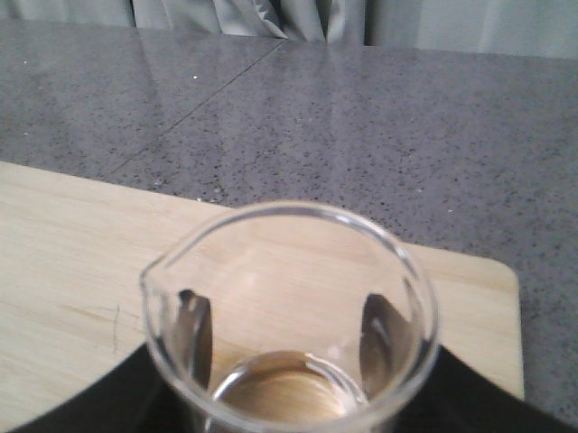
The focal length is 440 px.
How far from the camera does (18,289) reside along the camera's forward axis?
16.4 centimetres

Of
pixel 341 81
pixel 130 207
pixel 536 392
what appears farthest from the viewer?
pixel 341 81

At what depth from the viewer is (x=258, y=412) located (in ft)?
0.363

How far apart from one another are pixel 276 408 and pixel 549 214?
0.175m

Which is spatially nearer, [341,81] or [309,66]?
[341,81]

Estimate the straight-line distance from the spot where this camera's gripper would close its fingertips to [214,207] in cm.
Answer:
9.7

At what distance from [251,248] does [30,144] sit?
26.7 centimetres

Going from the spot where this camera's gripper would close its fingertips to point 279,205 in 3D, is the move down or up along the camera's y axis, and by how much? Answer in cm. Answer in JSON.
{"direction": "up", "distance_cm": 3.2}

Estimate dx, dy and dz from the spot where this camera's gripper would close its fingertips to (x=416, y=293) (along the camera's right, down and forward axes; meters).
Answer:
(0.040, -0.003, 0.029)

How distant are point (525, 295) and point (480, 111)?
0.182 m

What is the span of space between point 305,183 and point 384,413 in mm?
175

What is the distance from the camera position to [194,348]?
89mm

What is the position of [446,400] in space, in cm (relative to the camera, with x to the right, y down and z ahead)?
(2.4, 3.0, 6.9)

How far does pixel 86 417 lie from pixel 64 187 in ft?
0.588

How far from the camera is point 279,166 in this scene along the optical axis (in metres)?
0.267

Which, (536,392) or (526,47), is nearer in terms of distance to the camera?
(536,392)

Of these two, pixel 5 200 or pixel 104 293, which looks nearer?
pixel 104 293

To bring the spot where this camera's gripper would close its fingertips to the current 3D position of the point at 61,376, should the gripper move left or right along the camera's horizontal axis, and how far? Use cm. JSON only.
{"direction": "left", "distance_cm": 7.0}

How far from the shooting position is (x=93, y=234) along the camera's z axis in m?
0.188

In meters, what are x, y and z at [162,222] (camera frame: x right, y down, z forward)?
(-0.057, 0.007, 0.193)

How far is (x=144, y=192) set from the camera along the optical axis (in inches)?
8.38

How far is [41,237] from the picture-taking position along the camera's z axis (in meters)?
0.188

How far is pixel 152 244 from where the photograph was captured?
0.182 meters

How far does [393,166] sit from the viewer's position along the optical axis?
10.34 inches

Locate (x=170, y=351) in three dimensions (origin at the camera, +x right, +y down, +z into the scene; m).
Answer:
(-0.023, 0.027, 0.082)

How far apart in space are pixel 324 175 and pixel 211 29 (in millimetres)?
340

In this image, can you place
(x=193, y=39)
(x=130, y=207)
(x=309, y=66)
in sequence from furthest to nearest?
(x=193, y=39) > (x=309, y=66) > (x=130, y=207)
